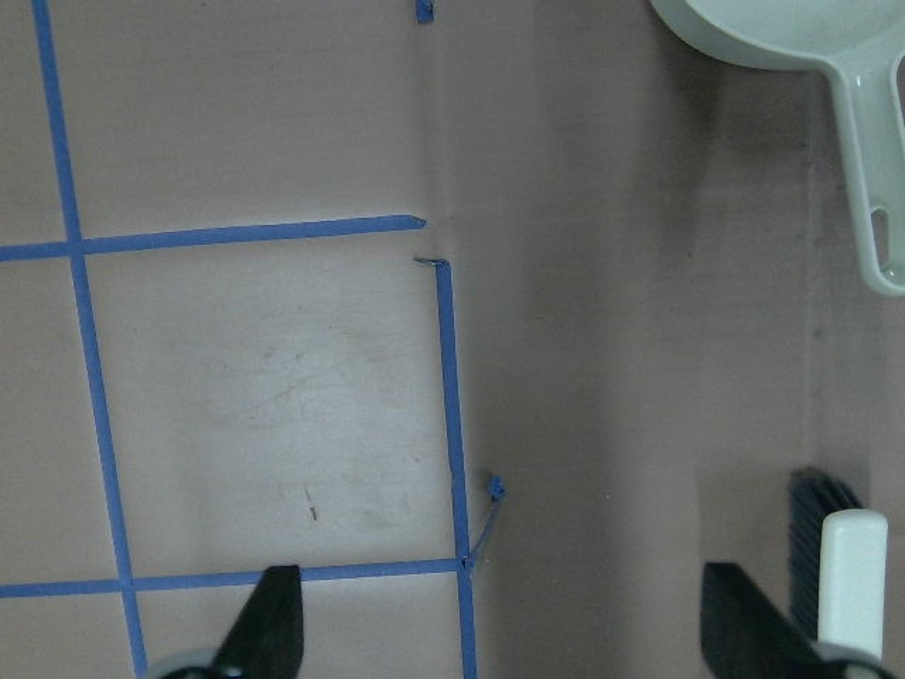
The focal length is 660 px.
Would a gripper entering from the right border of the photo reach the pale green dustpan sooner than one entering from the left border?
Answer:
yes
If each half of the frame held a separate inventory, which half's inventory, right or left, would be missing the pale green dustpan?
Answer:
left
